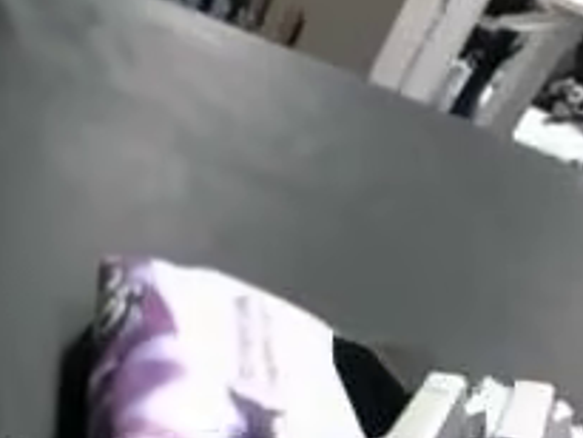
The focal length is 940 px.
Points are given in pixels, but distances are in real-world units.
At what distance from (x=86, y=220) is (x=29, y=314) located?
6.3 cm

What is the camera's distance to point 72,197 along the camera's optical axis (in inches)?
13.52

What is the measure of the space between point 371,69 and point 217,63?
0.911m

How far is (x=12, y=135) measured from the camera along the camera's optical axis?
359mm

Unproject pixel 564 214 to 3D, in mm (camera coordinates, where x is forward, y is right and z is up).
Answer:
(587, 157, 4)

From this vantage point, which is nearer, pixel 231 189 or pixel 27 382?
pixel 27 382

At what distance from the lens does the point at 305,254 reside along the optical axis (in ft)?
1.298

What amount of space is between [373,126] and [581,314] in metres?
0.159

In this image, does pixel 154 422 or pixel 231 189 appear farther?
pixel 231 189

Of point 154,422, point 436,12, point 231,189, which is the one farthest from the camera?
point 436,12

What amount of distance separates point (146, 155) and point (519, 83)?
4.504 ft

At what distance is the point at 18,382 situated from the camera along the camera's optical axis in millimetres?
254

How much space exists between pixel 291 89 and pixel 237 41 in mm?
55

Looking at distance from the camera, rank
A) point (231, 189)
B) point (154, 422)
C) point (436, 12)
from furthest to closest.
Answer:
point (436, 12), point (231, 189), point (154, 422)

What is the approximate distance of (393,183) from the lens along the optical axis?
50.7 centimetres

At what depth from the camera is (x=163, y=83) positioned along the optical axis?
47.3 cm

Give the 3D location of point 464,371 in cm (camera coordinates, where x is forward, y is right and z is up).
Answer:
(38.0, 6.4, -5.7)

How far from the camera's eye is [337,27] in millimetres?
1590

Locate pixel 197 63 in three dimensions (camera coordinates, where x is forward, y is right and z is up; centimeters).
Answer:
(51.6, -5.3, 8.6)

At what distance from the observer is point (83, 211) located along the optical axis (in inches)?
13.41

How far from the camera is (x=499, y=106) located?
5.659 feet

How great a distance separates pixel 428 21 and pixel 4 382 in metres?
1.212

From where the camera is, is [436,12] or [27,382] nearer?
[27,382]
